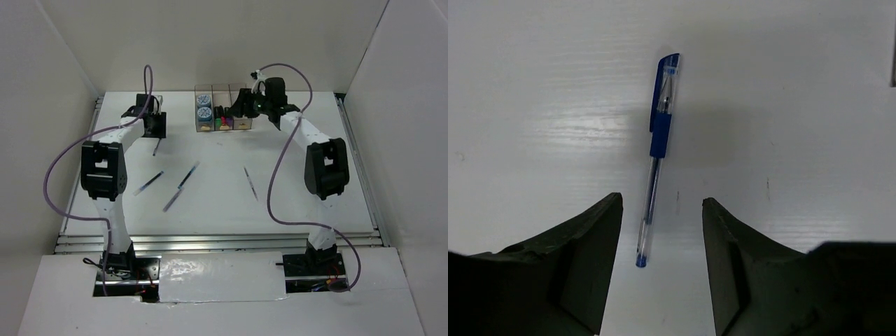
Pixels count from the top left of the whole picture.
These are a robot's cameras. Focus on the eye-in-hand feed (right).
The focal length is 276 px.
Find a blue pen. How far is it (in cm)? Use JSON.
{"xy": [658, 147], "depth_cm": 18.2}
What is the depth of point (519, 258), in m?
0.060
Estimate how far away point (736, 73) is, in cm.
17.6
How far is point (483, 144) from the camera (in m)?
0.188
